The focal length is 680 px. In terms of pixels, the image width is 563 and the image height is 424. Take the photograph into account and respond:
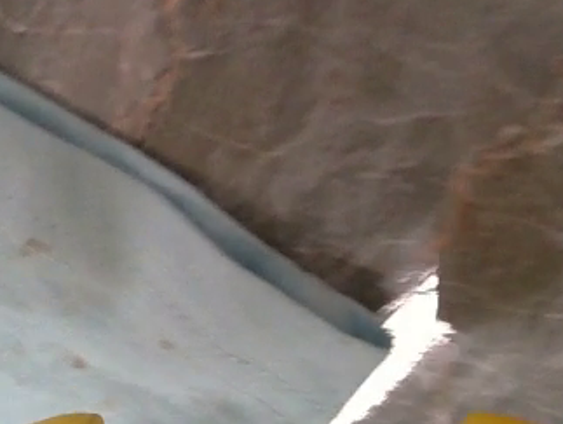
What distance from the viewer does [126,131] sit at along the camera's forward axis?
10.0 centimetres

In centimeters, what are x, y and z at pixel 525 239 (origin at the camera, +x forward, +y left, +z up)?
(9.9, -3.5, -0.4)

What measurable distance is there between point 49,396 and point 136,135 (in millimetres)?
56

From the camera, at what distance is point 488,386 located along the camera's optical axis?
0.366 feet

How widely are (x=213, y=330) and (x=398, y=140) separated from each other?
0.147 ft

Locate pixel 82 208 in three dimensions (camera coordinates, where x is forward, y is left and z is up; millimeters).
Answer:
(107, 31, 1)

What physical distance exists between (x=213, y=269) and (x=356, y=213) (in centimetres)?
2.5

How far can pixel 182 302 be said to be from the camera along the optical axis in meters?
0.112

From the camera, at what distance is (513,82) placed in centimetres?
8.9

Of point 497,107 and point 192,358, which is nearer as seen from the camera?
point 497,107

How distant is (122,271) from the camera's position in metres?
0.111

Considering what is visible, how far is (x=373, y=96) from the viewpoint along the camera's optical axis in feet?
0.304

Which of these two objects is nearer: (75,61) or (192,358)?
(75,61)

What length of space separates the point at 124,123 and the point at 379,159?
0.123ft

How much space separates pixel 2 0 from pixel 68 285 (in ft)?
0.152

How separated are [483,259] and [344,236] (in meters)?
0.021

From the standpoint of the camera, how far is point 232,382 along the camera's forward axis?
118mm

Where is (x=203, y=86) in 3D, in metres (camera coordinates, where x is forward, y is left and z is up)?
(0.095, 0.011, 0.018)

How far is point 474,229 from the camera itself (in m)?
0.100

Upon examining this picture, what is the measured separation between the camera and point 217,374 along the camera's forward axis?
4.64 inches
